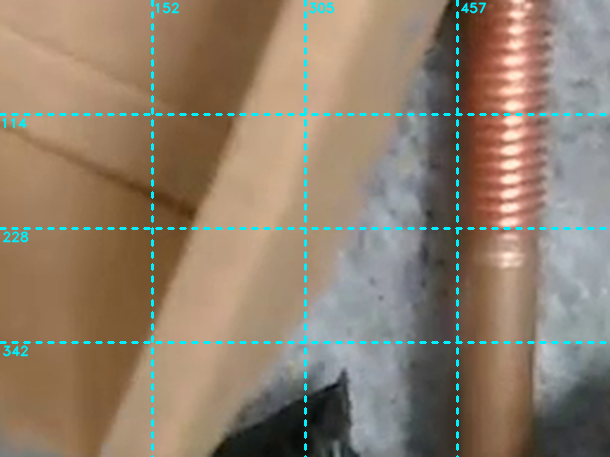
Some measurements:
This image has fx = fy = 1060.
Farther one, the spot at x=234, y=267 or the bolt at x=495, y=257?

The bolt at x=495, y=257

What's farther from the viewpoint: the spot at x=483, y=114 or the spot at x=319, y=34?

The spot at x=483, y=114

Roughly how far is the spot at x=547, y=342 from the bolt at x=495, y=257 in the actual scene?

0.6 in

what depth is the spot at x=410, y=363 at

4.9 in

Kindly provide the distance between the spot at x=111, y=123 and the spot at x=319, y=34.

2.5 in

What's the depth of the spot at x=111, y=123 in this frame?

4.7 in

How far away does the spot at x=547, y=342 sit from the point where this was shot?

4.7 in

